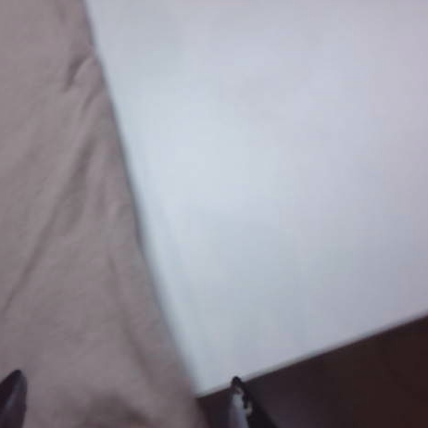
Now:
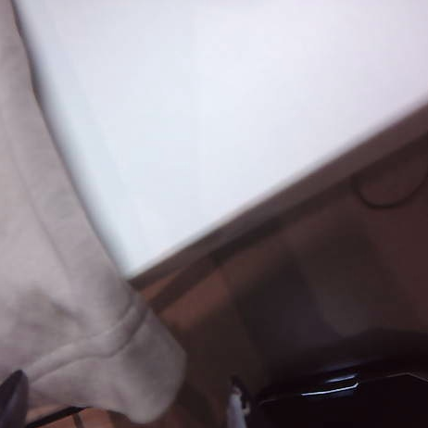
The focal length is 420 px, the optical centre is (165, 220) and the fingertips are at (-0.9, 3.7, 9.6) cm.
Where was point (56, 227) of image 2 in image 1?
[151, 349]
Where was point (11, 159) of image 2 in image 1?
[104, 283]
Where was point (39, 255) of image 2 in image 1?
[120, 366]
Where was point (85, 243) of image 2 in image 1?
[174, 365]
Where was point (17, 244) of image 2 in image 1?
[97, 353]
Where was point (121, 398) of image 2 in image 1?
out of view
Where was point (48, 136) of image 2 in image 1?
[146, 276]
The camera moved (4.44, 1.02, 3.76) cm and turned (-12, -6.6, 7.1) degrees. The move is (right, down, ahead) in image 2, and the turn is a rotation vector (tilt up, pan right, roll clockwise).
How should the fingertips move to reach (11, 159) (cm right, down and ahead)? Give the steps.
Match in image 1: (104, 283)
Lens distortion: small
With the camera's turn undone = (104, 283) rotated by (12, 6.6, -7.1) degrees = (156, 198)
Parallax in x = 156 - 11 = 145 px
Pixels from centre = 156 - 165 = -9 px
Depth = (focal length * move right - pixels from centre * move ahead) / parallax = (420 * 4.44 - (-9) * 3.76) / 145 = (1864.8 - (-33.84)) / 145 = 1898.64 / 145 = 13.1 cm
Right of the camera = (x - centre x) * depth / focal length = (11 - 165) * 13.1 / 420 = -4.8 cm
Down from the camera = (y - centre y) * depth / focal length = (159 - 220) * 13.1 / 420 = -1.9 cm
From the fingertips = (right, down, depth) - fingertips = (-4.8, -1.9, 13.1) - (-0.9, 3.7, 9.6) = (-3.9, -5.6, 3.5) cm
Would the fingertips close on that exact spot? no
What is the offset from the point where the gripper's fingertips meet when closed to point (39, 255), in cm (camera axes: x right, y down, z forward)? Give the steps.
Match in image 1: (120, 366)
Lens distortion: small
With the camera's turn undone = (120, 366) rotated by (12, 6.6, -7.1) degrees = (182, 274)
Parallax in x = 182 - 39 = 143 px
Pixels from centre = 182 - 165 = 17 px
Depth = (focal length * move right - pixels from centre * move ahead) / parallax = (420 * 4.44 - 17 * 3.76) / 143 = (1864.8 - 63.92) / 143 = 1800.88 / 143 = 12.6 cm
Right of the camera = (x - centre x) * depth / focal length = (39 - 165) * 12.6 / 420 = -3.8 cm
Down from the camera = (y - centre y) * depth / focal length = (255 - 220) * 12.6 / 420 = 1.1 cm
From the fingertips = (right, down, depth) - fingertips = (-3.8, 1.1, 12.6) - (-0.9, 3.7, 9.6) = (-2.9, -2.6, 3.0) cm
Would the fingertips close on that exact spot? no
